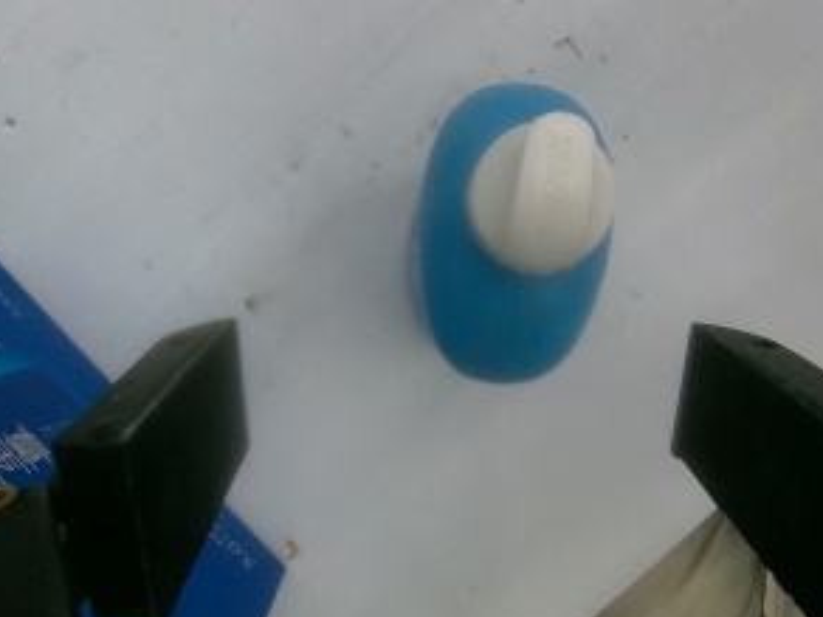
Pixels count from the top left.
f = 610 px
I'm about to grab the white cap at [542, 181]. How wide is it (millimeters)? Leave out the unit.

32

distance from camera to the white cap at [542, 181] (millimeters)? Leave out the unit.

128

